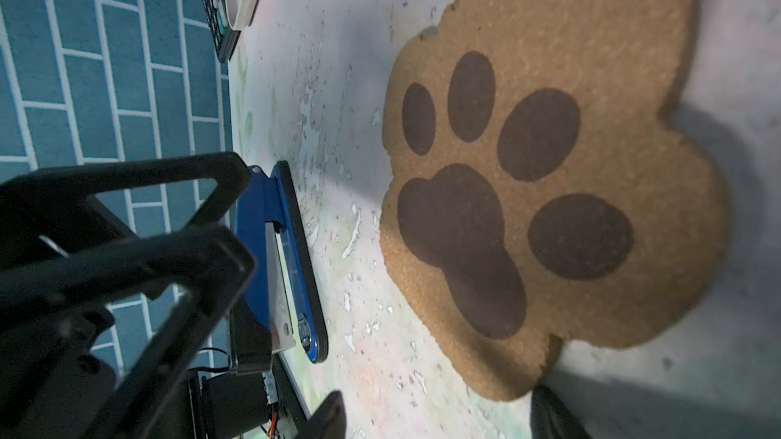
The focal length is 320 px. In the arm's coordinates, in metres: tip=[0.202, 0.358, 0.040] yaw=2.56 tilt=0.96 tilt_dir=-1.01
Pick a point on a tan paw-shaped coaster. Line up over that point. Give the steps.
Tan paw-shaped coaster: at (552, 173)
Where the gripper would land: (484, 376)
Gap right in the image ≈ 0.025 m
Gap up in the image ≈ 0.063 m
Image right, in the arm's axes = (cos(yaw), sin(yaw)) = (cos(2.56), sin(2.56)) = (-0.836, 0.549)
Image up, in the arm's axes = (-sin(yaw), cos(yaw)) = (-0.549, -0.836)
Move = gap right × image right + gap up × image up = 0.025 × (-0.836, 0.549) + 0.063 × (-0.549, -0.836) = (-0.055, -0.039) m
Target = tip + move = (0.202, 0.358) + (-0.055, -0.039) = (0.147, 0.319) m
Length of the move = √((-0.055)² + (-0.039)²) = 0.067 m
Lined up to begin with (within 0.02 m)? 0.067 ≥ 0.02, so no
